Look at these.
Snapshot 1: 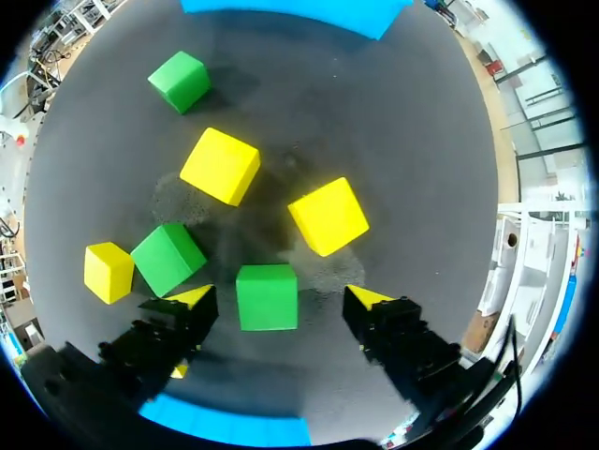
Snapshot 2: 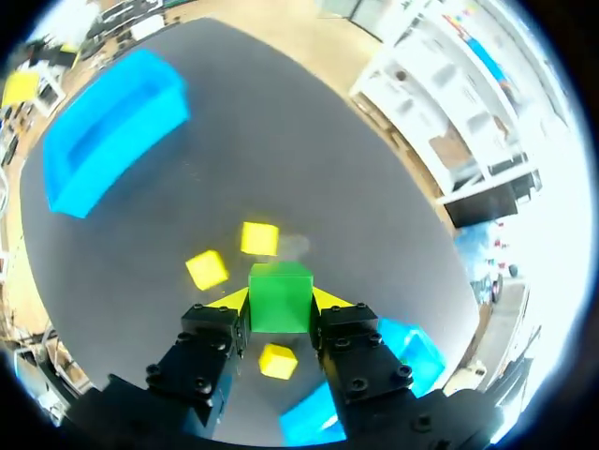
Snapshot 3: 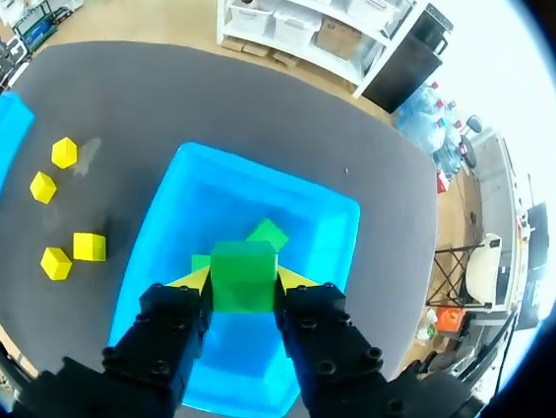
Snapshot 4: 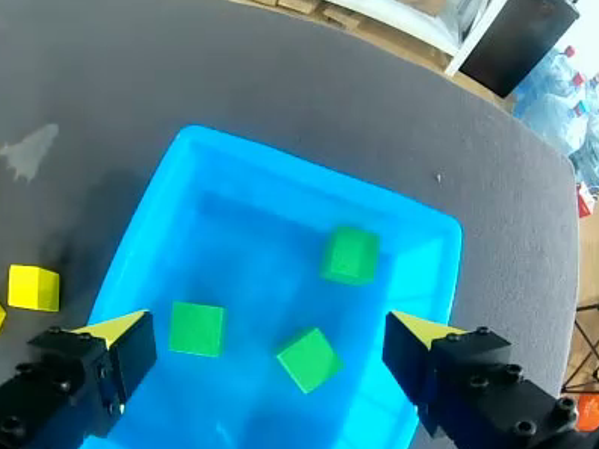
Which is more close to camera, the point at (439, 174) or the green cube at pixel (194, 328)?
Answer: the green cube at pixel (194, 328)
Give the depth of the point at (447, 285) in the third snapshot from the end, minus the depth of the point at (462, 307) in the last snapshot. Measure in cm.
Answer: 3.5 centimeters
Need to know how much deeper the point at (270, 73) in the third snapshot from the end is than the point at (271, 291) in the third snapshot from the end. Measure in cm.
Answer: 17.7 centimeters
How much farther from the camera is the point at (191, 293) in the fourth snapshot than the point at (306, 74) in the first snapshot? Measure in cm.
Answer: 8.3 centimeters
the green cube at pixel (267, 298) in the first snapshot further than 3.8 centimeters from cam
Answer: yes
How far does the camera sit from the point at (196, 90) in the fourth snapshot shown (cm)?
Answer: 25.0 centimeters
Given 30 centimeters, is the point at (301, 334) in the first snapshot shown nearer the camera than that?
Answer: yes
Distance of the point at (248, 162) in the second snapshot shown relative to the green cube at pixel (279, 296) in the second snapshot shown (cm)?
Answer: 18.2 centimeters
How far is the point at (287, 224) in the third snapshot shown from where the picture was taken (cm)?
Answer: 22.6 centimeters
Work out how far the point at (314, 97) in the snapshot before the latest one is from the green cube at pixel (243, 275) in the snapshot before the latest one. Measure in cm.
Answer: 28.7 centimeters
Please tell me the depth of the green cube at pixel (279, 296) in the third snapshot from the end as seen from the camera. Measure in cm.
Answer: 9.2 centimeters
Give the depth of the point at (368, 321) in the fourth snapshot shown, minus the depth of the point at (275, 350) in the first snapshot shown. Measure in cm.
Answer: 9.2 centimeters
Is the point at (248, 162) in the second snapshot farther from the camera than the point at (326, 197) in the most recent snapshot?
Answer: yes
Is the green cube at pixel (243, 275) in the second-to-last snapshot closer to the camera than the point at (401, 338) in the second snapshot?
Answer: yes
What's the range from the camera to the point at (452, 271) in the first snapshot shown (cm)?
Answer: 12.6 centimeters
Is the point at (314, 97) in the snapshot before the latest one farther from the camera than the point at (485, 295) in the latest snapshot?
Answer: yes
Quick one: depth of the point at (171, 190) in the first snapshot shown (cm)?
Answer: 11.1 centimeters
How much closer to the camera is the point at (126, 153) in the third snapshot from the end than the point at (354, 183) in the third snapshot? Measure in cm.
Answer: 9.2 centimeters
